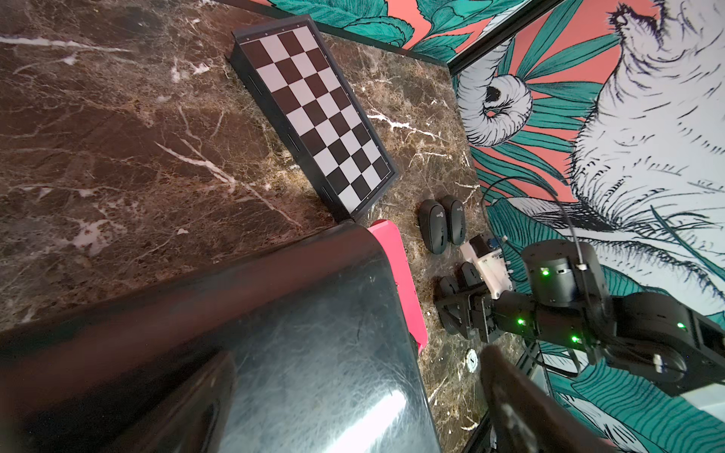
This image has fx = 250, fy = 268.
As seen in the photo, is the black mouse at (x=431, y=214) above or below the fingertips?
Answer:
The black mouse at (x=431, y=214) appears above the fingertips in the photo.
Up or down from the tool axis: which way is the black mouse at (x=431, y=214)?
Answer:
The gripper should go down.
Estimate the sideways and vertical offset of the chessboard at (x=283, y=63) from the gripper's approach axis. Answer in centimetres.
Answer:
The gripper should go 8.9 centimetres left and 10.7 centimetres up.
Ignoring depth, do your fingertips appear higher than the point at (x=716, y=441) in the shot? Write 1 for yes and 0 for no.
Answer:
1.
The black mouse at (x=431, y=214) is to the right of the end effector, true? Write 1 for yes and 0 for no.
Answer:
1
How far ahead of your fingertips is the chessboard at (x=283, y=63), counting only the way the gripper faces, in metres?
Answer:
Roughly 0.297 metres.
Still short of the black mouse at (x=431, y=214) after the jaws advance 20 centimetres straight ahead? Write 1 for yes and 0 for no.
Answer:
1
